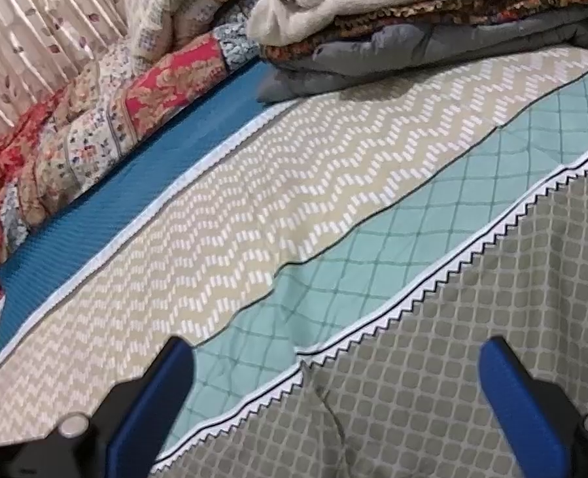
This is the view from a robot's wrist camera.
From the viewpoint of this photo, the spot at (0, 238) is 857mm away.
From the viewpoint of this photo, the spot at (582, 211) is 209mm away.
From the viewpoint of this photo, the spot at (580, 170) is 231mm away.
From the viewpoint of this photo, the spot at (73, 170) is 837mm away.
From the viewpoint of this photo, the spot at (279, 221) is 381mm away.
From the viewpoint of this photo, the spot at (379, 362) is 241mm away.
